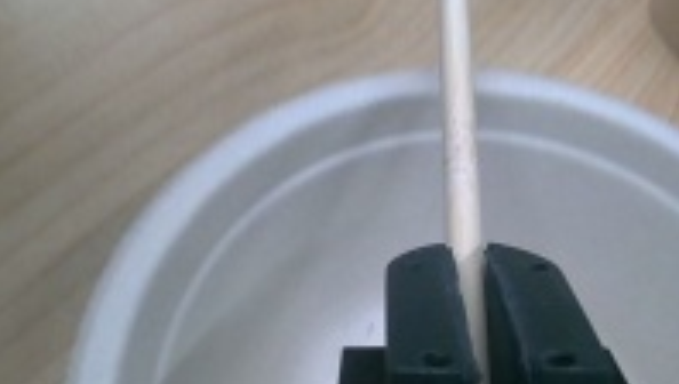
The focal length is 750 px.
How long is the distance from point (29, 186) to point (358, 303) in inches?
3.16

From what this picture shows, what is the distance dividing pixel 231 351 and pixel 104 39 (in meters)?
0.099

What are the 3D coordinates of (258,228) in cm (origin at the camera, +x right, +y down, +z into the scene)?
(-1.4, 0.7, 13.6)

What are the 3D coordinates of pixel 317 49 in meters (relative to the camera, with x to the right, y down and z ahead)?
(-0.006, -0.038, 0.210)

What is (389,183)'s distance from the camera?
155 mm

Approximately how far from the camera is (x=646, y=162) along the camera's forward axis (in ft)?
0.466

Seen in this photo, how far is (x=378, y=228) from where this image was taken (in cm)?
16.1

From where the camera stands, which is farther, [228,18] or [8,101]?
[228,18]

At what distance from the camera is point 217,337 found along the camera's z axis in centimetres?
13.9

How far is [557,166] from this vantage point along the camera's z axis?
148 millimetres

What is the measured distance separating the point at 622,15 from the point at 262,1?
0.362ft

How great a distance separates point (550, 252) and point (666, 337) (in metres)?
0.030

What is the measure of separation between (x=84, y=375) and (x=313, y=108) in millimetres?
61

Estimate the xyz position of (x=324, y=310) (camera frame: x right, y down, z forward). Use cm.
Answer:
(-0.3, 2.7, 16.7)

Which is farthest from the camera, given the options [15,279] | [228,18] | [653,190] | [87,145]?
[228,18]

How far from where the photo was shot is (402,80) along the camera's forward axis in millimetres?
140

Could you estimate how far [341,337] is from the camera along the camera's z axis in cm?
16.5

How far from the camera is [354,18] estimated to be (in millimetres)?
218

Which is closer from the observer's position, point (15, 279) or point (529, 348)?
point (529, 348)

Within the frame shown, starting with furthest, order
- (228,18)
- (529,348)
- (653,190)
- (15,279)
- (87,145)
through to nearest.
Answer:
(228,18) > (87,145) > (15,279) > (653,190) > (529,348)

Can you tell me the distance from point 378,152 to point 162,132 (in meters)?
0.066

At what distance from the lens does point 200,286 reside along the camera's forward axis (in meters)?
0.124

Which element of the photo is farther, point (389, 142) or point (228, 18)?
point (228, 18)
